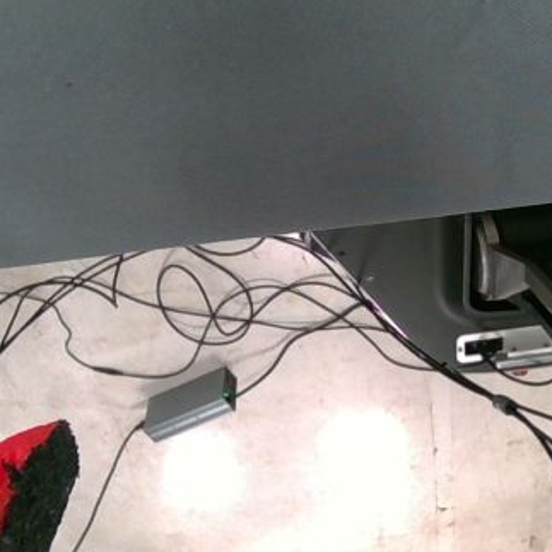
The object referred to as the small grey box at pixel 204,399 is roughly 0.21 m long.
Relative to the camera, the small grey box at pixel 204,399 sits at a depth of 1.40 m.
The estimated width of the small grey box at pixel 204,399 is 0.09 m.
